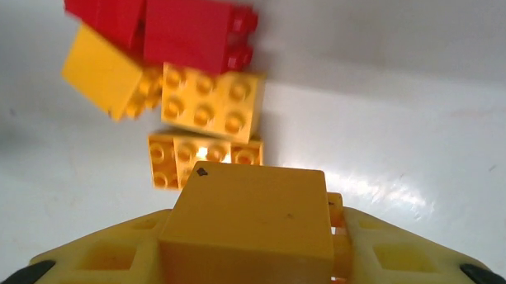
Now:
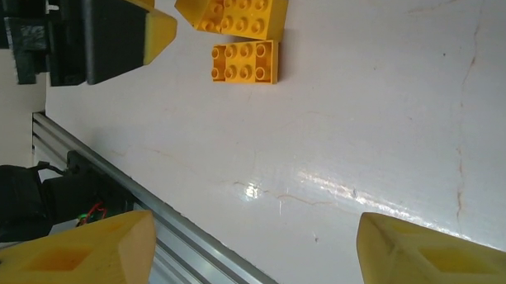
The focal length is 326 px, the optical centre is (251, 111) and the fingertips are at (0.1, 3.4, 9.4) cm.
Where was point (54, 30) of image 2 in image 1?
out of view
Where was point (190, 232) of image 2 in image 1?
out of view
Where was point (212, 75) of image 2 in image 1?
[156, 184]
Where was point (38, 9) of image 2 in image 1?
out of view
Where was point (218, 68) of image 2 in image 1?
[165, 174]
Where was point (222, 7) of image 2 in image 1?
[159, 82]
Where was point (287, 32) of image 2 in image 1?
[267, 117]
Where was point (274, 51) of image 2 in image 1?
[262, 158]
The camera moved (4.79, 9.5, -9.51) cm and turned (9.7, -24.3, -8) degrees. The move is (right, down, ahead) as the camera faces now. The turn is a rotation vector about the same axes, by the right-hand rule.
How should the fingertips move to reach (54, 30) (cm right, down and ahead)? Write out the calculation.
In image 1: out of view, so can't triangulate
Estimated depth: about 18.0 cm
Right of the camera: about -11.1 cm
Down from the camera: about -4.6 cm
From the fingertips = (right, down, depth) - fingertips = (-11.1, -4.6, 18.0) - (0.1, 3.4, 9.4) = (-11.2, -8.0, 8.6) cm
Between the fingers? no
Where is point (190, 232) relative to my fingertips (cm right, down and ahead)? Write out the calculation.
In image 1: out of view, so can't triangulate
Estimated depth: about 33.8 cm
Right of the camera = (x - centre x) * depth / focal length = (190 - 251) * 33.8 / 326 = -6.3 cm
Down from the camera = (y - centre y) * depth / focal length = (232 - 111) * 33.8 / 326 = 12.5 cm
From the fingertips = (right, down, depth) - fingertips = (-6.3, 12.5, 33.8) - (0.1, 3.4, 9.4) = (-6.4, 9.1, 24.4) cm
Between the fingers? no
